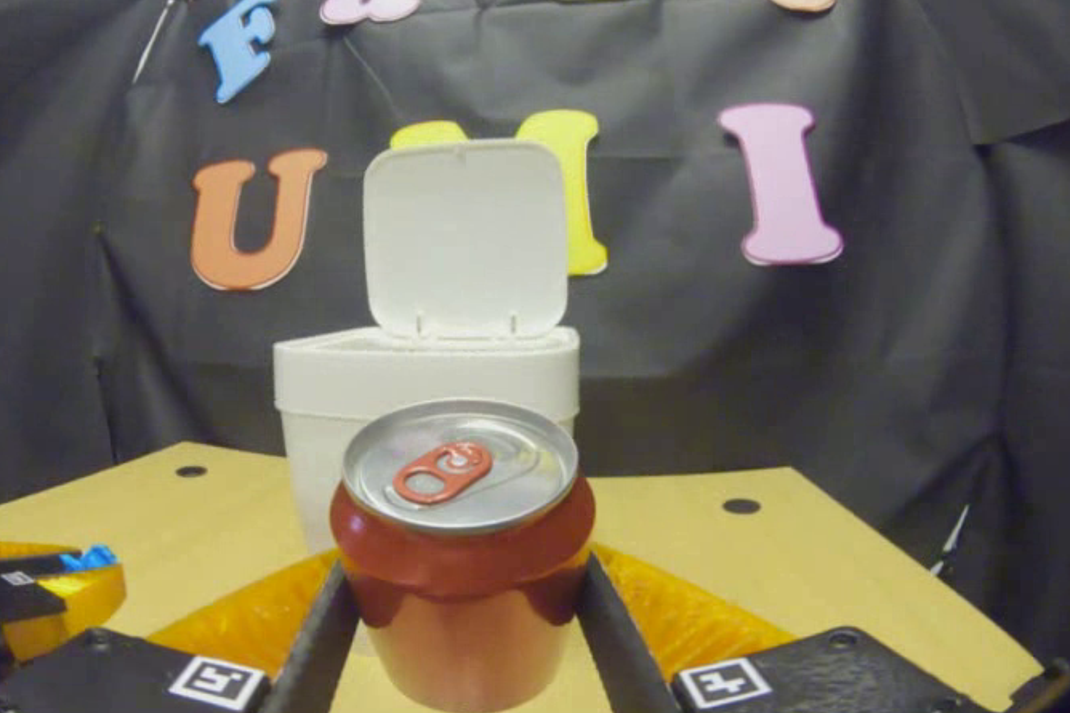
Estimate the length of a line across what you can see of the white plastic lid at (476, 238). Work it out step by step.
Physical size ~ 19.4 cm
Edge pixels: (364, 238), (566, 238)
Size in the image = 566 - 364 = 202 px
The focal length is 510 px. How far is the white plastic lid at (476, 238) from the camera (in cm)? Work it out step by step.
Depth = focal length * physical size / size in the image = 510 * 19.4 / 202 = 49.0 cm
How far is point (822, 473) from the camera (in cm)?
68.8
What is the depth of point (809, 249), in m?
0.664
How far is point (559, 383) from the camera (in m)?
0.285
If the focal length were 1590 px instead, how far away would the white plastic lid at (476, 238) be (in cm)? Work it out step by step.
Depth = focal length * physical size / size in the image = 1590 * 19.4 / 202 = 152.7 cm
